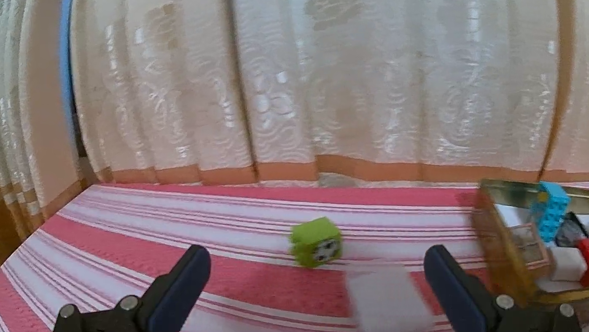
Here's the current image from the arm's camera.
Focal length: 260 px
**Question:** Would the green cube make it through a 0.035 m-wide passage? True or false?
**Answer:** False.

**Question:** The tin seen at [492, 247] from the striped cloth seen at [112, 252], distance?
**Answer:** About 0.423 m.

